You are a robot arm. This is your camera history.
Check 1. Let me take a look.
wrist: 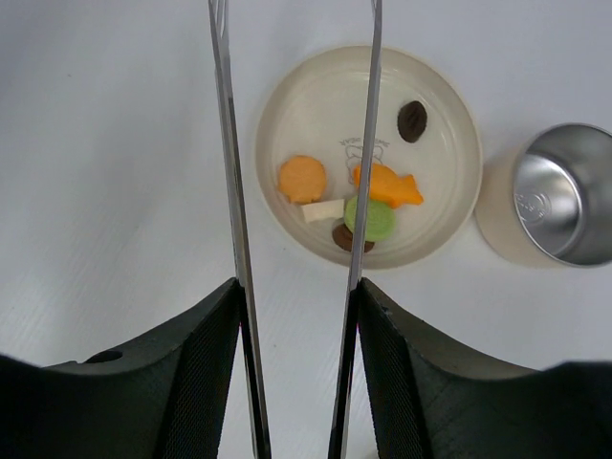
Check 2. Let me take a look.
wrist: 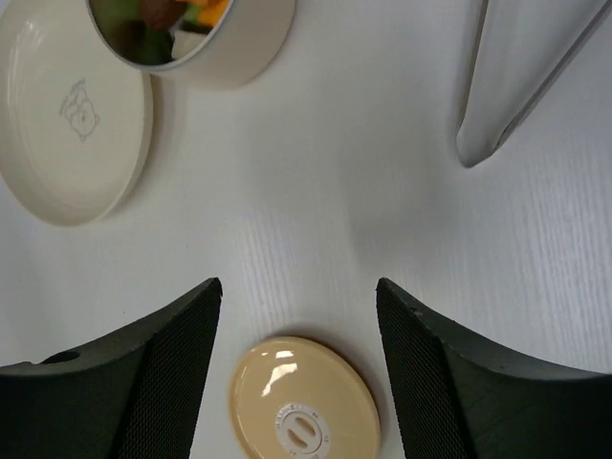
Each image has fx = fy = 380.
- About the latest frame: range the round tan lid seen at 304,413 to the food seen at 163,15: 28.5 centimetres.
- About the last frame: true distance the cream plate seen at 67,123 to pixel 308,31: 23.4 centimetres.
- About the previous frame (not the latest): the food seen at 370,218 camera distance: 31.2 centimetres.
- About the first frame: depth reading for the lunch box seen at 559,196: 34.8 centimetres.
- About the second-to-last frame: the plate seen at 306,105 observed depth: 33.2 centimetres.
